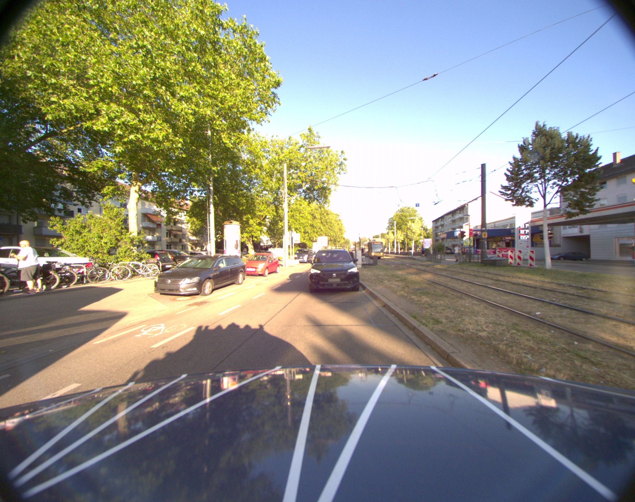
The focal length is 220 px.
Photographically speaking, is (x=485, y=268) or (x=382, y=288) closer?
(x=382, y=288)

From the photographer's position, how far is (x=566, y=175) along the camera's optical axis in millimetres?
11051

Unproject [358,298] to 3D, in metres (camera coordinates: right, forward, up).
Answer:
(1.35, 7.66, -1.55)

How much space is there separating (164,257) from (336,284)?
46.2 feet

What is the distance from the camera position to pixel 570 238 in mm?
39238

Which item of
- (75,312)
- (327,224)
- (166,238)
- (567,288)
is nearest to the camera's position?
(75,312)

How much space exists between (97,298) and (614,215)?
3883 cm

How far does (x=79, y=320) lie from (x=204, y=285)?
124 inches

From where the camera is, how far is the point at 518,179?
12.2m

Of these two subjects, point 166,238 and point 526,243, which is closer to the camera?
point 526,243

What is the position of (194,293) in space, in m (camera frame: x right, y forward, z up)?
(-4.29, 7.70, -1.37)

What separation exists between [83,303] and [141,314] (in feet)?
8.09

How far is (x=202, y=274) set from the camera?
826 cm

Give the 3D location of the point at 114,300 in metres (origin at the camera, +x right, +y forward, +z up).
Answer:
(-6.82, 7.43, -1.56)

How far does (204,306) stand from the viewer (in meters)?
7.31

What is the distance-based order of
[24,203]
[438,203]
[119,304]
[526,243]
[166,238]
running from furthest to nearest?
1. [166,238]
2. [526,243]
3. [24,203]
4. [438,203]
5. [119,304]

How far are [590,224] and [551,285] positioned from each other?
105 ft

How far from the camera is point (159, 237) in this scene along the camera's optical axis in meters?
47.6

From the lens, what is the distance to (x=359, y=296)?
7.96 m

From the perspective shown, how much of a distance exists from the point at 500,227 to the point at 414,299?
65.0 meters

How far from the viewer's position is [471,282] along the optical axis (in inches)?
406

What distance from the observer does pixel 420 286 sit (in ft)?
29.9

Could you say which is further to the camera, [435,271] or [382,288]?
[435,271]
